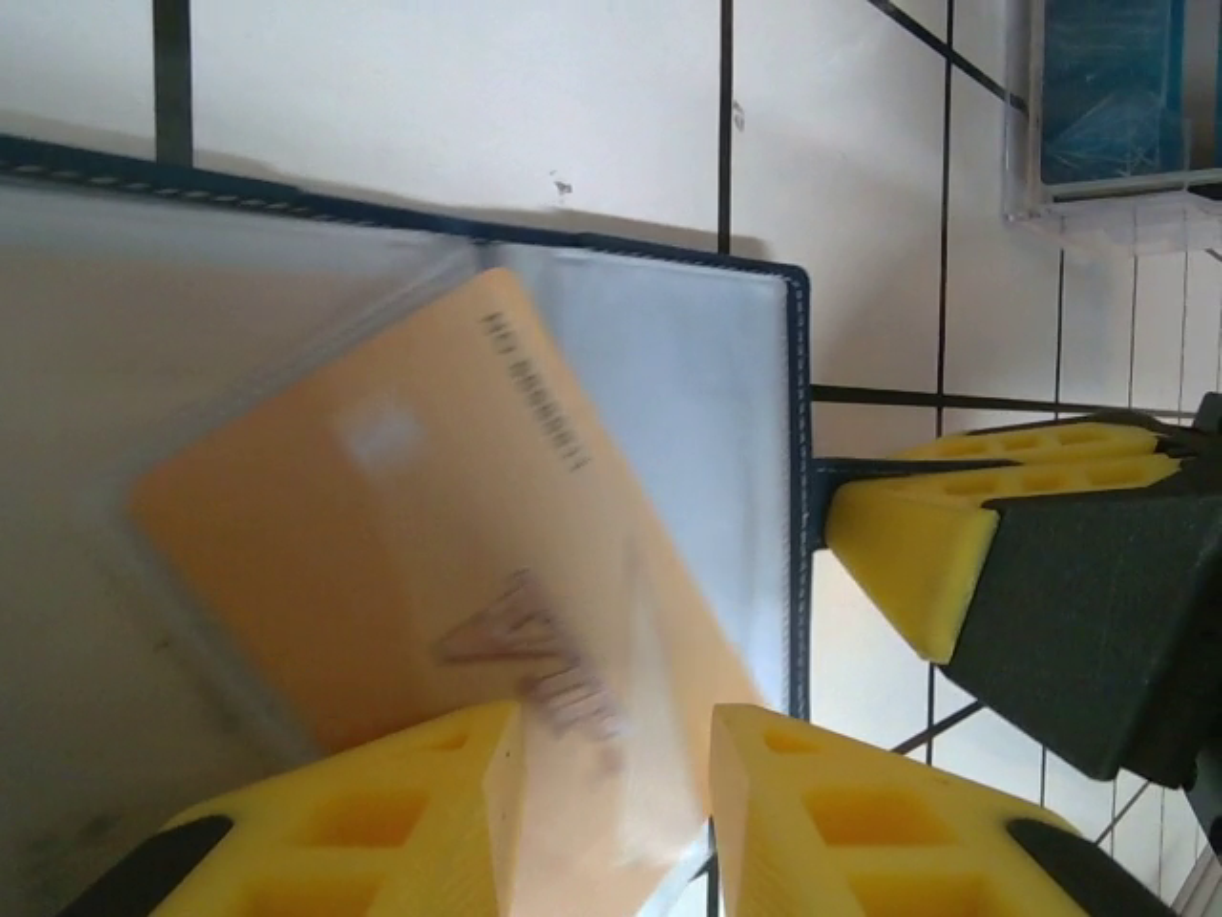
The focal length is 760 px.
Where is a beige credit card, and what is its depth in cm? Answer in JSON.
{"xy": [422, 535], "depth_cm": 9.0}
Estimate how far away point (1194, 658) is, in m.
0.131
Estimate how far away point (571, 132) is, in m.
0.126
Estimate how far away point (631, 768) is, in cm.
10.5
